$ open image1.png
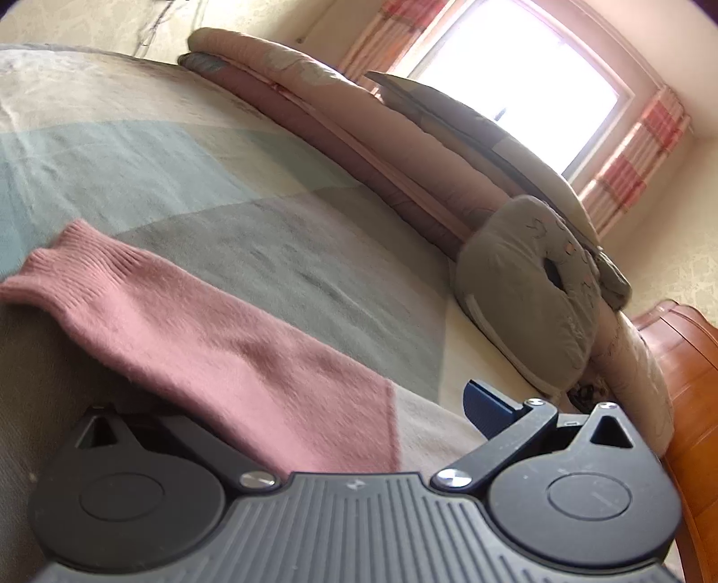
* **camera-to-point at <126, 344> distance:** 10.4 centimeters
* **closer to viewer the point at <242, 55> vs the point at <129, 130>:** the point at <129, 130>
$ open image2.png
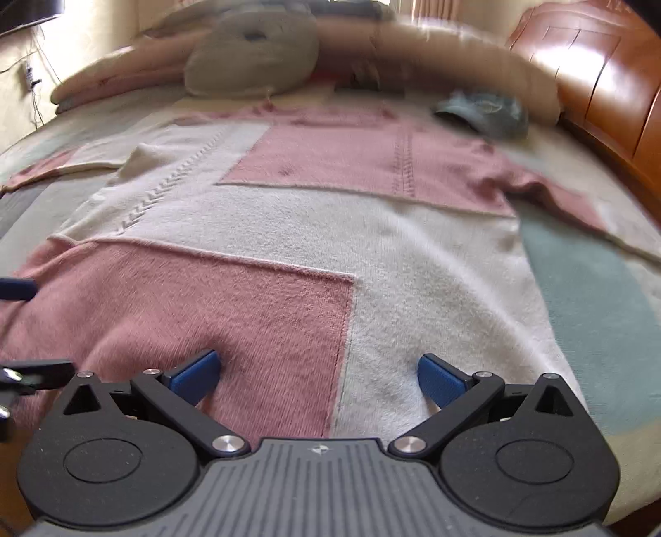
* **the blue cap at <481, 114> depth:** 42.8 centimeters
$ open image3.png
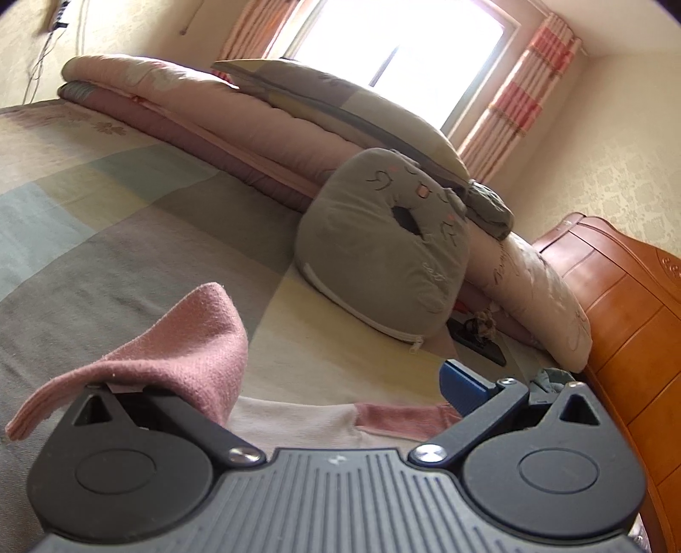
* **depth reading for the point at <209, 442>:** 6.5 centimeters
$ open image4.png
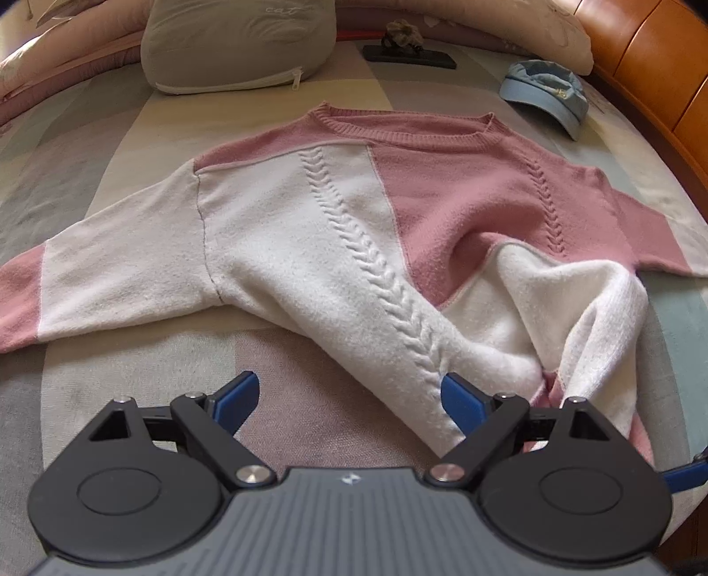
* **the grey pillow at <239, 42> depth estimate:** 32.0 centimeters
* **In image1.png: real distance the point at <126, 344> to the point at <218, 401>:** 4.3 centimeters
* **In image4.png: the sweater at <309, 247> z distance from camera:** 22.8 centimeters
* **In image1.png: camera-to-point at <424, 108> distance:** 66.6 centimeters
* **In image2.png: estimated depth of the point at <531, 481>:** 3.7 centimeters
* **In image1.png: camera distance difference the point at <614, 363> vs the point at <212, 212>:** 37.4 centimeters
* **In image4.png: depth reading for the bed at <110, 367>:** 18.2 centimeters
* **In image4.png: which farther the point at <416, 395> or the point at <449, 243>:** the point at <449, 243>
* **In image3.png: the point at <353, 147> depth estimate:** 64.8 centimeters
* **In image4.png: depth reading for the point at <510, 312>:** 22.4 centimeters
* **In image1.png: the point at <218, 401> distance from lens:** 10.7 centimeters
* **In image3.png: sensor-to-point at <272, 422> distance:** 25.1 centimeters
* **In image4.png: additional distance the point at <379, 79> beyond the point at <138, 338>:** 20.2 centimeters
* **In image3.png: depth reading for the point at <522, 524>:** 3.6 centimeters
